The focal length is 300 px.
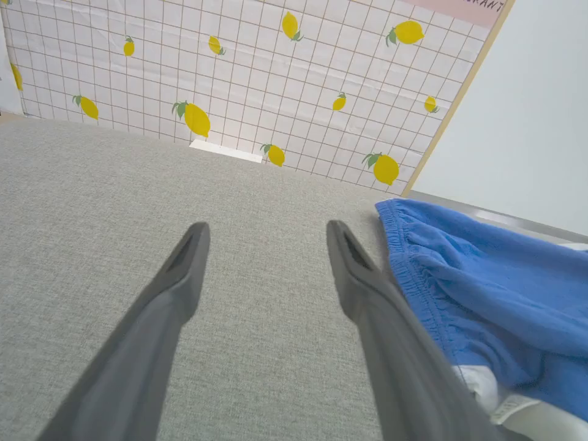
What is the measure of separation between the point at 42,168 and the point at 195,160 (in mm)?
161

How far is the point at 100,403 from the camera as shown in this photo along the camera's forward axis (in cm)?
4.9

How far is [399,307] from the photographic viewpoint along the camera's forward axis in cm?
7.4

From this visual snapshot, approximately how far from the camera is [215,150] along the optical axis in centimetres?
85.9

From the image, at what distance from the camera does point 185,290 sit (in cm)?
7.8

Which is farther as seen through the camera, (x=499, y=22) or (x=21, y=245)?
(x=499, y=22)

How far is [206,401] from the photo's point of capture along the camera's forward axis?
0.155 m

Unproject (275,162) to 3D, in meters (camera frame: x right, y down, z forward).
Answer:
(-0.059, -0.180, 0.909)

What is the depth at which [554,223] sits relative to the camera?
1.255 m

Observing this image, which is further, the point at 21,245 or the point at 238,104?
the point at 238,104

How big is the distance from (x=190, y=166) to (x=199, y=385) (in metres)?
0.250

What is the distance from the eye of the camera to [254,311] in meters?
0.204

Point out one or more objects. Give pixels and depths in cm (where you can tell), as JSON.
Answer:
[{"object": "lemon-patterned tiled panel", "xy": [247, 79], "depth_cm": 77.5}, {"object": "garment", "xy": [509, 294]}]

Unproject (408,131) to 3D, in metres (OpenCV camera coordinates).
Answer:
(0.314, -0.250, 0.859)

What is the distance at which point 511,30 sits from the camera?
2.841ft

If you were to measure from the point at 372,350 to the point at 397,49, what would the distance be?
83.8cm

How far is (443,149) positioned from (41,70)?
130.0cm

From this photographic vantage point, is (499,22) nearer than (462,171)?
Yes
